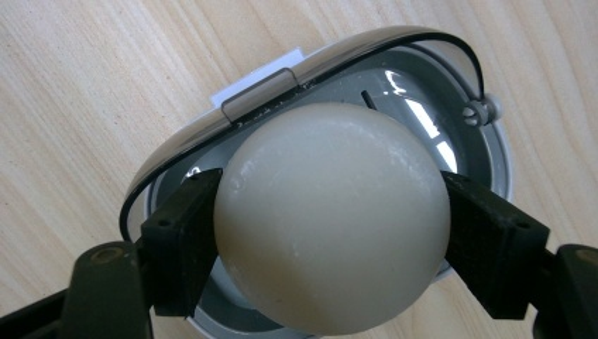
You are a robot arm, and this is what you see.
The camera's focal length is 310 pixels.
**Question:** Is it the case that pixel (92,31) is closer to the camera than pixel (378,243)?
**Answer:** nope

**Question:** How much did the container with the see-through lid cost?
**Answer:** Can't tell the price from the photo.

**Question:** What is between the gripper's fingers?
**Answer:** A smooth, rounded, off-white object.

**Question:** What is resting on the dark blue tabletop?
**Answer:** The tabletop is pale wood-grain, not dark blue; a grey container is on it.

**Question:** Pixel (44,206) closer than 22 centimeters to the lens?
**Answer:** yep

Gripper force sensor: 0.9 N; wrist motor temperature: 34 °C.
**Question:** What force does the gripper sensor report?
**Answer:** 0.9 N

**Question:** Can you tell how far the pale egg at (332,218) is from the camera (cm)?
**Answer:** approx. 7.5 centimeters

